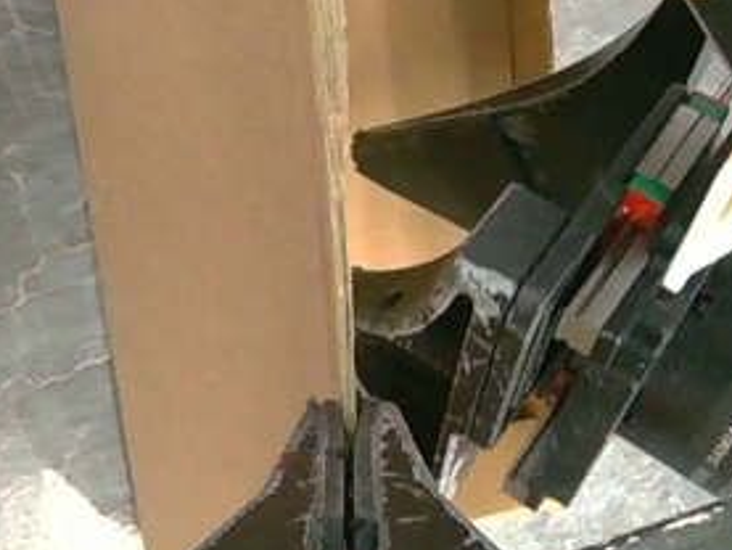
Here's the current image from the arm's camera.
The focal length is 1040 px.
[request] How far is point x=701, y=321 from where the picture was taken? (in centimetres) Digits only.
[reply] 18.8
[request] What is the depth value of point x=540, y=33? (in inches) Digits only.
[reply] 13.4
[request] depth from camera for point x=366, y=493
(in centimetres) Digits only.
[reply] 10.7
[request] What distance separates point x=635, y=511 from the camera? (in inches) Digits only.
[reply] 18.3
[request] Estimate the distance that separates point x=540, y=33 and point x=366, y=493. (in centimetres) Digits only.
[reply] 26.2
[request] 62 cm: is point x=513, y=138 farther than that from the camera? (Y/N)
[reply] N
